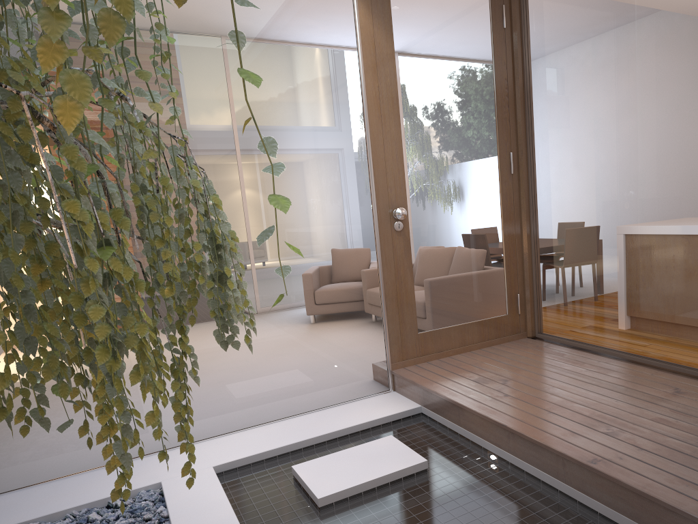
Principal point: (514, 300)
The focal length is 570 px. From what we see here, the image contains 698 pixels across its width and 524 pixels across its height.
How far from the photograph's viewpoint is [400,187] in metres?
3.53

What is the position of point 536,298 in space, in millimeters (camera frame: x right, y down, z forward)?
(187, -17, 4176)

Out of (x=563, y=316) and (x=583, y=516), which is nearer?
(x=583, y=516)

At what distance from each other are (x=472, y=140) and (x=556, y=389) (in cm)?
178

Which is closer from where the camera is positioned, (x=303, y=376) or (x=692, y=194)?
(x=692, y=194)

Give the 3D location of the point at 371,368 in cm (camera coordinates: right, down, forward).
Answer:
(-85, 42, 355)

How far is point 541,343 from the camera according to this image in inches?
158

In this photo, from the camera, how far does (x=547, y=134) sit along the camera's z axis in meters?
3.82

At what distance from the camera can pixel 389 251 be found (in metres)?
3.53

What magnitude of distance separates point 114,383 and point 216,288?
18.9 inches

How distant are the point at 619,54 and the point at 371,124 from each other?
1.47 metres

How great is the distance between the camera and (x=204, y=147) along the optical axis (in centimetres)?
290

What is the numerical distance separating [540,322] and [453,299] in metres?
0.71

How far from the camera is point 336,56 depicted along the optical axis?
10.6ft

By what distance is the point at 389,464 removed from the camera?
8.54 feet

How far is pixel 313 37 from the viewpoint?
124 inches

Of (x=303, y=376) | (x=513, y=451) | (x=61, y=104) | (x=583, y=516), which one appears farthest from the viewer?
(x=303, y=376)

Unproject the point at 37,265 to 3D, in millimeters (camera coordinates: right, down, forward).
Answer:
(-638, -48, 772)

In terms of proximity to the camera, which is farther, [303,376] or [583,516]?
[303,376]

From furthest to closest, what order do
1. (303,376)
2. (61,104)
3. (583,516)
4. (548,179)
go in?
(548,179), (303,376), (583,516), (61,104)

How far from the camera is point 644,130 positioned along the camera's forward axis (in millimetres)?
3157

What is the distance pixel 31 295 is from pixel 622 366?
2972mm

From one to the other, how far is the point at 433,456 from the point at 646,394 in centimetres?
109
